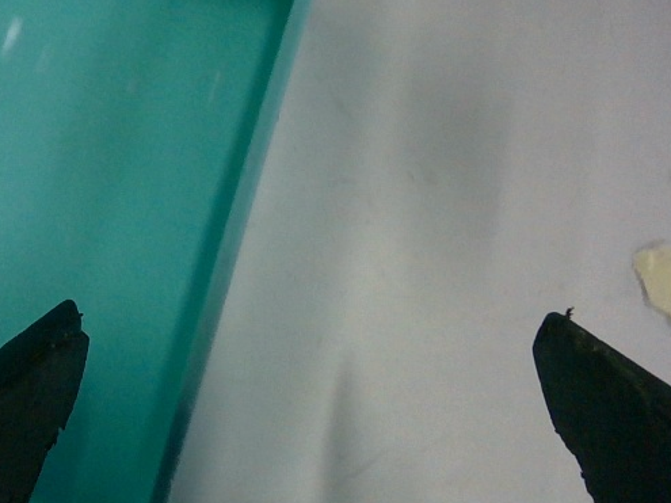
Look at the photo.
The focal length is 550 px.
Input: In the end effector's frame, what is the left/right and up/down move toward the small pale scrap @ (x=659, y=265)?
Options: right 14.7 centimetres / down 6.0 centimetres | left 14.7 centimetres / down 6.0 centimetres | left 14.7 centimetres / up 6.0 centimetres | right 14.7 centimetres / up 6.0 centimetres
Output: right 14.7 centimetres / down 6.0 centimetres
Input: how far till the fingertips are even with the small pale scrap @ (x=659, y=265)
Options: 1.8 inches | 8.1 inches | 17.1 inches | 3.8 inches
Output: 3.8 inches
